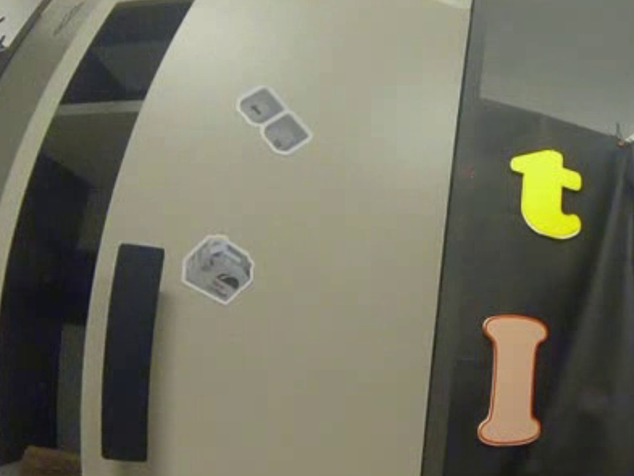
Does pixel <317, 94> or pixel <191, 249> sit farther from the camera?
Pixel <317, 94>.

Does pixel <20, 334> or pixel <223, 179> sit farther from the camera?
Pixel <20, 334>.

How much distance lies between pixel <191, 249> and pixel <223, 179>, point to point (cm)?
5.1 centimeters.

distance from camera to pixel <123, 207> (cm)?
28.8 centimeters.

Could you estimate how far pixel <318, 288> is from the camera (cm)?
31.8 centimeters.

Determine whether pixel <237, 192> is located at a distance greater than 66 centimeters from the camera.
No.

How far off is pixel <317, 94> from pixel <318, 288> (cm)?
15.1 centimeters.

